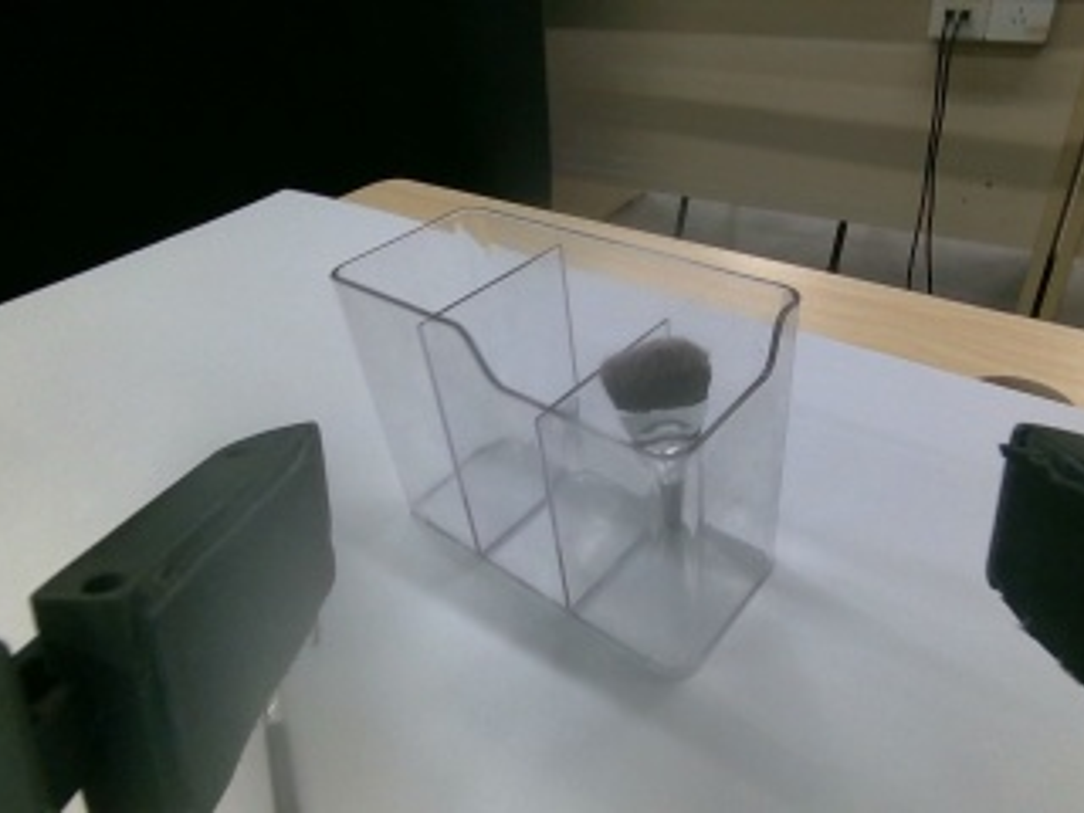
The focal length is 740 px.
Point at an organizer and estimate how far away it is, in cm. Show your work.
Pixel: (499, 303)
Edges: (370, 389), (778, 491)
Size in pixels = √((778 - 370)² + (491 - 389)²) = 421 px
True size ≈ 13.2 cm
Depth = focal length · true size / size in pixels = 740 · 13.2 / 421 = 23.2 cm
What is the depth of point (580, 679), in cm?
21.7
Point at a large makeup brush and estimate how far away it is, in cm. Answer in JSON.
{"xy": [658, 370], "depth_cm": 21.8}
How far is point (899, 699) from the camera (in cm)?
20.2
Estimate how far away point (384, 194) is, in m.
0.626
